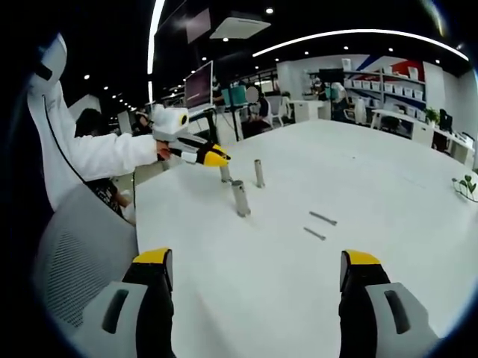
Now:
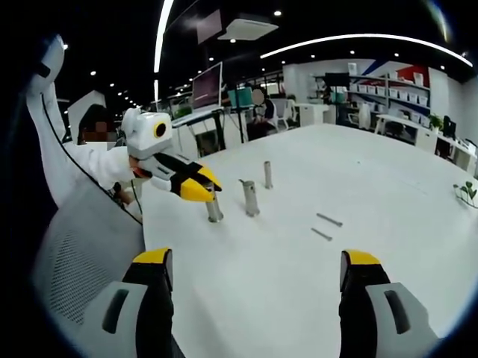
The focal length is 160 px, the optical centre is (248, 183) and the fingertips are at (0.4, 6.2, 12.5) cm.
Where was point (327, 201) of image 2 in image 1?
[321, 198]
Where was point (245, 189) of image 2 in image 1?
[234, 188]
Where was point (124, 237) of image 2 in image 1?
[118, 240]
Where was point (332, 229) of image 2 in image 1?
[326, 228]
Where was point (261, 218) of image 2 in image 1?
[253, 218]
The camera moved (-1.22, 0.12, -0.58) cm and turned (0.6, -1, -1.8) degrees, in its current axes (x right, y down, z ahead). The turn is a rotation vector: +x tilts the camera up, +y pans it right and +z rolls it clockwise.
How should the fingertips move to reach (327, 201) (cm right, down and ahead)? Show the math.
Match in image 1: (321, 198)
Lens distortion: small
With the camera's turn undone = (321, 198) rotated by (-0.6, 1, 1.8) degrees = (324, 202)
Shift in x = 324 - 327 = -3 px, too small to triangulate
Depth by eye: about 29.1 cm
Right of the camera: about 15.8 cm
Down from the camera: about 3.6 cm
From the fingertips = (right, down, depth) - fingertips = (15.8, 3.6, 29.1) - (0.4, 6.2, 12.5) = (15.4, -2.6, 16.6) cm
Between the fingers? no
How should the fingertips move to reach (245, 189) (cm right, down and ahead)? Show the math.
Match in image 1: (234, 188)
Lens distortion: small
With the camera's turn undone = (234, 188) rotated by (-0.6, 1, 1.8) degrees = (237, 189)
Shift in x = 237 - 245 = -8 px, too small to triangulate
Depth by eye: about 26.0 cm
Right of the camera = (x - centre x) * depth / focal length = (245 - 248) * 26.0 / 160 = -0.5 cm
Down from the camera = (y - centre y) * depth / focal length = (189 - 183) * 26.0 / 160 = 1.0 cm
From the fingertips = (right, down, depth) - fingertips = (-0.5, 1.0, 26.0) - (0.4, 6.2, 12.5) = (-0.9, -5.2, 13.5) cm
Between the fingers? no
